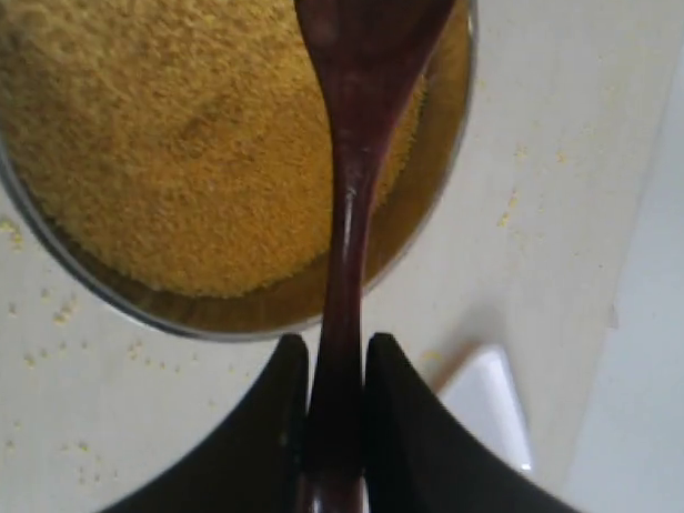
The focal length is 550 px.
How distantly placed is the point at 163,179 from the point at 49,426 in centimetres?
10.6

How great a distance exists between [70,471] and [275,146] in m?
0.139

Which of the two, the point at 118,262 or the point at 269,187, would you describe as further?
the point at 269,187

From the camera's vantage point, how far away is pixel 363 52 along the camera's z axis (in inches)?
4.23

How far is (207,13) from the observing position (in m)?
0.136

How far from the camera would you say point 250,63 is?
0.494ft

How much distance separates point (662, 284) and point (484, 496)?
486mm

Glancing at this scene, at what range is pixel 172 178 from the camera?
142 millimetres

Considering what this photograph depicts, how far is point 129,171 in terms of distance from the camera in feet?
0.434

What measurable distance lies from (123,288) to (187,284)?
1.00 inches

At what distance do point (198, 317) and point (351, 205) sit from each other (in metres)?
0.060

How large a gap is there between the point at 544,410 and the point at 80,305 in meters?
0.410

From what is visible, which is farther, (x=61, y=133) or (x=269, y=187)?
(x=269, y=187)

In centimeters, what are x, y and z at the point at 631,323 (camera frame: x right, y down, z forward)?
(25.9, 6.0, 50.0)

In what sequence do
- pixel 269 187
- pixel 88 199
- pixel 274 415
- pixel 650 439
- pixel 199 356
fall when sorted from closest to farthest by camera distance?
pixel 274 415, pixel 88 199, pixel 269 187, pixel 199 356, pixel 650 439

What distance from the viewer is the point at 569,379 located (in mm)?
498

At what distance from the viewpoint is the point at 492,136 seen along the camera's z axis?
0.311 metres

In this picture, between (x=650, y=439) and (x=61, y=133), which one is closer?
(x=61, y=133)

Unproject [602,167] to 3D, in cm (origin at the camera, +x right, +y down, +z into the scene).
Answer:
(19.9, -6.9, 41.9)

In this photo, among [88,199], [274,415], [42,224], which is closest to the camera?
[274,415]

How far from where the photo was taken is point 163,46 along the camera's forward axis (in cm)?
13.1

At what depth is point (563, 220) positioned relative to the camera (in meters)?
0.402

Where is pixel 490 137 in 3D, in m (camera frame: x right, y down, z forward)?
(0.085, -0.068, 0.311)
